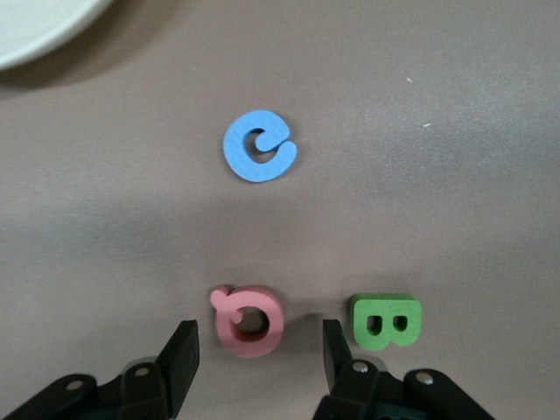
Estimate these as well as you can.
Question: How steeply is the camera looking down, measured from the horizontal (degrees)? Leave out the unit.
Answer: 85

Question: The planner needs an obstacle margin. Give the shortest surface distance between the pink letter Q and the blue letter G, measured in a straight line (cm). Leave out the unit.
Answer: 4.9

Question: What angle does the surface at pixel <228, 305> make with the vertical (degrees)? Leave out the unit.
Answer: 88

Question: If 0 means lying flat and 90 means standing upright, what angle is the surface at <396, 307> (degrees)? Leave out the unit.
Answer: 7

